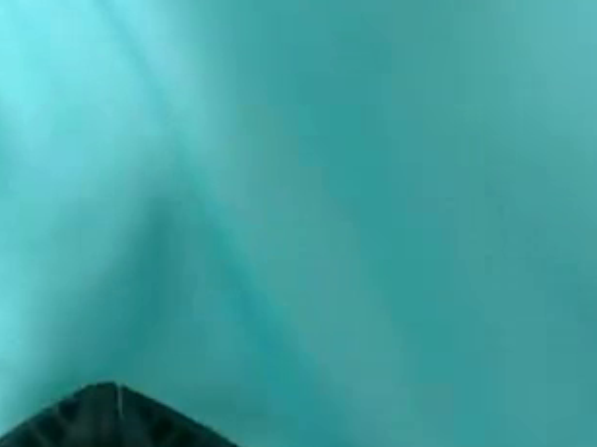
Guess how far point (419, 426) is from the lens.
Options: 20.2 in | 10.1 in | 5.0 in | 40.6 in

5.0 in

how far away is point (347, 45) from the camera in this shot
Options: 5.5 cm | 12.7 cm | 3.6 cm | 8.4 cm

12.7 cm

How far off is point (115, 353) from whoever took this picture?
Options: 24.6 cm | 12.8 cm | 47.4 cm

12.8 cm

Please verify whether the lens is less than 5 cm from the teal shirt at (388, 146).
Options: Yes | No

No

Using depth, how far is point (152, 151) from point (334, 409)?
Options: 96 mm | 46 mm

46 mm

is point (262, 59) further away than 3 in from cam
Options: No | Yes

Yes

